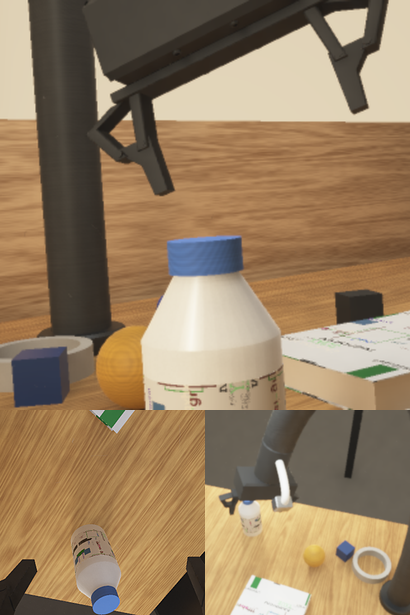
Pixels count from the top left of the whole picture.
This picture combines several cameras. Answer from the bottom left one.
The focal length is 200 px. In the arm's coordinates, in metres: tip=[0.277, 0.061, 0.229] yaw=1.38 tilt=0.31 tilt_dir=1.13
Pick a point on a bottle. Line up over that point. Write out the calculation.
Bottle: at (96, 568)
Spot straight below the gripper: (82, 484)
Error right in the picture ~ -0.003 m
Error up in the picture ~ -0.069 m
Picture right, in the arm's axes = (cos(yaw), sin(yaw)) = (cos(1.38), sin(1.38)) = (0.190, 0.982)
Picture up, in the arm's axes = (-sin(yaw), cos(yaw)) = (-0.982, 0.190)
Move = error right * picture right + error up * picture up = -0.003 * (0.190, 0.982) + (-0.069) * (-0.982, 0.190) = (0.067, -0.016) m
New position = tip + move = (0.277, 0.061) + (0.067, -0.016) = (0.344, 0.045) m
Distance to move = sqrt(0.067**2 + (-0.016)**2) = 0.069 m
Lined up already (within 0.02 m)? 0.069 >= 0.02, so no
